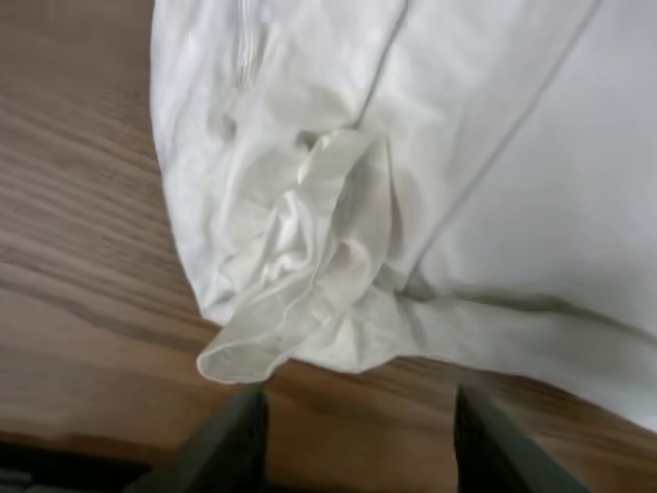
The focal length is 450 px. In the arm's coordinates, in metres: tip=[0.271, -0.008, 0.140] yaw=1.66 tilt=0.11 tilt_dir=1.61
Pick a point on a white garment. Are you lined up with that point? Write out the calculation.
White garment: at (341, 108)
Spot straight below the gripper: (333, 192)
Gap right in the image ≈ 0.005 m
Gap up in the image ≈ 0.038 m
Image right, in the arm's axes = (cos(yaw), sin(yaw)) = (cos(1.66), sin(1.66)) = (-0.089, 0.996)
Image up, in the arm's axes = (-sin(yaw), cos(yaw)) = (-0.996, -0.089)
Move = gap right × image right + gap up × image up = 0.005 × (-0.089, 0.996) + 0.038 × (-0.996, -0.089) = (-0.038, 0.002) m
New position = tip + move = (0.271, -0.008) + (-0.038, 0.002) = (0.233, -0.006) m
Distance to move = √((-0.038)² + 0.002²) = 0.038 m
Lined up (within 0.02 m)? 0.038 ≥ 0.02, so no
